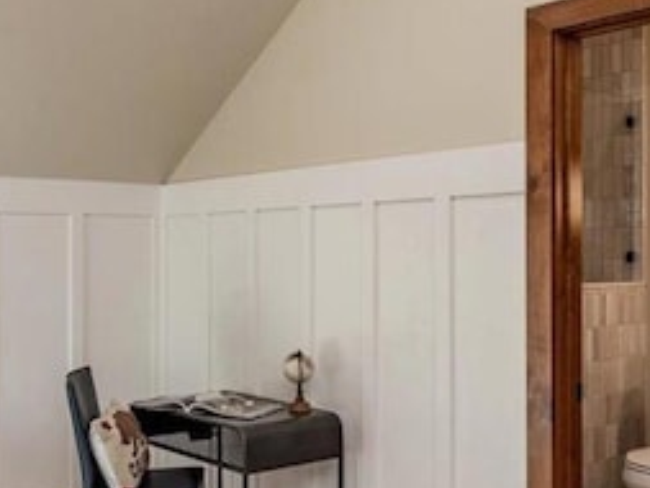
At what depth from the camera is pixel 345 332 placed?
3.53 m

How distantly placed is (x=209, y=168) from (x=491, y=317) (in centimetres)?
176

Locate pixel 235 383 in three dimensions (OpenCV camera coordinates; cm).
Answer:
(-43, 66, 401)

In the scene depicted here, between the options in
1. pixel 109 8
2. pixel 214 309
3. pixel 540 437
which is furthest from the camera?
pixel 214 309

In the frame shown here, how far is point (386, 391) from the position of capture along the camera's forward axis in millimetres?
3363

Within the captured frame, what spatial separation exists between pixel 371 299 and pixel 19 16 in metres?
1.74

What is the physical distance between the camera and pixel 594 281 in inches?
171

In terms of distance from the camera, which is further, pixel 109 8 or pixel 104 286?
pixel 104 286

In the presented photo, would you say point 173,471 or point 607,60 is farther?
point 607,60

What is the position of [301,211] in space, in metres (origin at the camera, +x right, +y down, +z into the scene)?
(-0.11, -0.13, 3.71)

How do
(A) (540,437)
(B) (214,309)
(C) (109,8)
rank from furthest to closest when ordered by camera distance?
1. (B) (214,309)
2. (C) (109,8)
3. (A) (540,437)

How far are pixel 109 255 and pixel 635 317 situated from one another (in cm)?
257

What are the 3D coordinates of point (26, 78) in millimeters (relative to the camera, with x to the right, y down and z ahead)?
(-1246, -693, 3509)

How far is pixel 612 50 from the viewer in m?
4.47

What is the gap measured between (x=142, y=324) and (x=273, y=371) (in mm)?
943

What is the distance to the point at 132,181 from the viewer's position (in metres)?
4.36

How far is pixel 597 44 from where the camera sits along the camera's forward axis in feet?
14.5

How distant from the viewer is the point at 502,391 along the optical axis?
9.83ft

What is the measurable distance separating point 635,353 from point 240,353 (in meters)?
1.91

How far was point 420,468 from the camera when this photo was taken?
324cm

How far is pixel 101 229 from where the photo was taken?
4.28 metres

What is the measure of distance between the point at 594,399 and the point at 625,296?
519 mm

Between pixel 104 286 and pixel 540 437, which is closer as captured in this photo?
pixel 540 437
